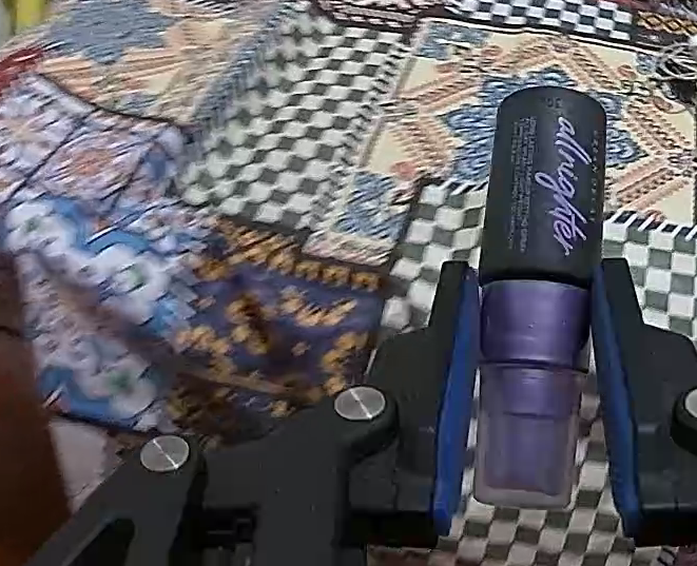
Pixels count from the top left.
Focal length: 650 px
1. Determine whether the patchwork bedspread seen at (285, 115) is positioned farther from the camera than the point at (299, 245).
Yep
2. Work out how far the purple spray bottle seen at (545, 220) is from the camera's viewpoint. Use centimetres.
11.8 cm
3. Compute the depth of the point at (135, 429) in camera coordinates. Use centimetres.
38.9 cm
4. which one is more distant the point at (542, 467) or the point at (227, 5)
The point at (227, 5)
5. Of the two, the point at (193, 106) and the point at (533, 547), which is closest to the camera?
The point at (533, 547)
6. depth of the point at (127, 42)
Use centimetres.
47.9 cm
